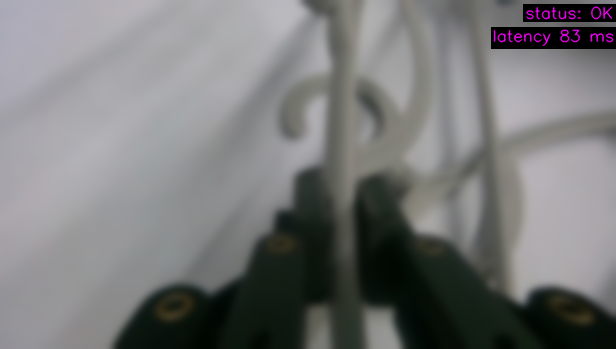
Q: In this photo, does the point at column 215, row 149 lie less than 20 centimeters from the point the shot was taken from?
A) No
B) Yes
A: B) Yes
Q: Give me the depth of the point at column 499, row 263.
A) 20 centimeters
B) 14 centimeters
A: B) 14 centimeters
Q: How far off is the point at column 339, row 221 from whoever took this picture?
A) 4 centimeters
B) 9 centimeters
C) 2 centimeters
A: B) 9 centimeters
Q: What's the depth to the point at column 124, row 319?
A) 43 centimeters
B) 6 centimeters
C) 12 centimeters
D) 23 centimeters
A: C) 12 centimeters
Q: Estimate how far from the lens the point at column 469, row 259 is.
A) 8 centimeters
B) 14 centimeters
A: B) 14 centimeters
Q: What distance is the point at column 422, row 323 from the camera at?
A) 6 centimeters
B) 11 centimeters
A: A) 6 centimeters
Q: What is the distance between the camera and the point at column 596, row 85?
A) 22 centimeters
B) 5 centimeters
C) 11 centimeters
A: A) 22 centimeters
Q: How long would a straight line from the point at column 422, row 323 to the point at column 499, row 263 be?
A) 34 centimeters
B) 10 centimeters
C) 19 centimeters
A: B) 10 centimeters
